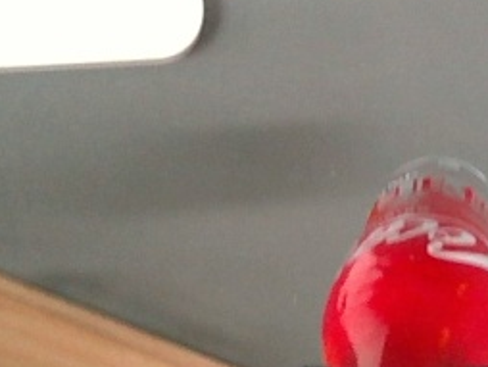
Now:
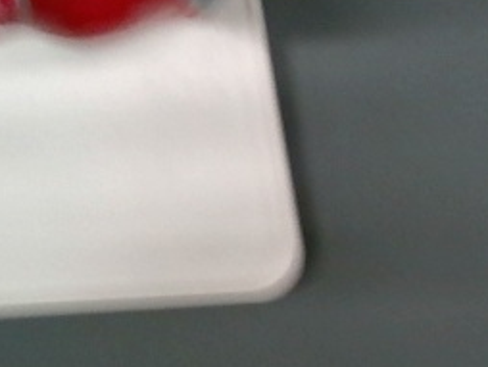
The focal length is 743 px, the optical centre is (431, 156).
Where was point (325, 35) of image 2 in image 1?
out of view
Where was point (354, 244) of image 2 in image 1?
[257, 5]
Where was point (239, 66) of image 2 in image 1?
out of view
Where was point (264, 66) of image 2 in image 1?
out of view
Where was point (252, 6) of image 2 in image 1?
out of view
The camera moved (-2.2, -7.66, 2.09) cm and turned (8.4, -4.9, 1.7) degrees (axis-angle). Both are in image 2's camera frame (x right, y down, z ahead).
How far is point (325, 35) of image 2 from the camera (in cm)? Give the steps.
Same point in image 1: out of view, so can't triangulate
Depth ≈ 42.1 cm
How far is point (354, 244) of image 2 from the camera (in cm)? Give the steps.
Same point in image 1: (257, 5)
Lens distortion: small
Without the rotation = (257, 5) rotated by (-8.4, 4.9, -1.7) degrees = (323, 122)
Disparity in y = 122 - 244 = -122 px
Pixels from centre = 122 - 156 = -34 px
Depth = (focal length · move down - pixels from centre · move ahead) / disparity = (743 · (-7.66) - (-34) · 2.09) / (-122) = (-5691.38 - (-71.06)) / (-122) = -5620.32 / (-122) = 46.1 cm
